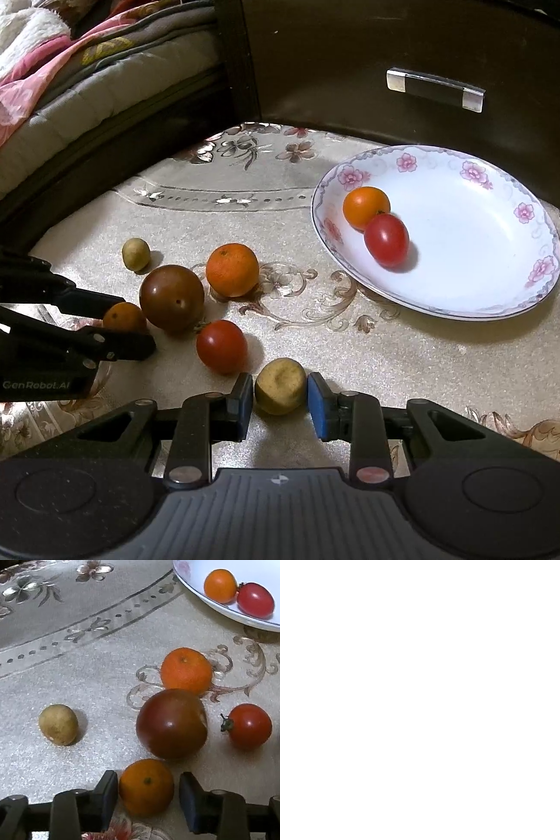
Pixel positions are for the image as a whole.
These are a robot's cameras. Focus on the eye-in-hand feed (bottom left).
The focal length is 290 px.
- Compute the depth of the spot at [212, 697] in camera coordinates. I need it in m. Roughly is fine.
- 0.20 m.
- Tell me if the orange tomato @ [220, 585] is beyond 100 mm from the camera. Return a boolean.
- True
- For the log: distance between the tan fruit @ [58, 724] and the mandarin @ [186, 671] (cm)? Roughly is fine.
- 9 cm.
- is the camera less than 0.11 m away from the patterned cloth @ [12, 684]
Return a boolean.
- False
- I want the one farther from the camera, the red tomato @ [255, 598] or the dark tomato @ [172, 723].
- The red tomato.
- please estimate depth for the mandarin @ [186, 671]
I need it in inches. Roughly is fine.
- 7 in.
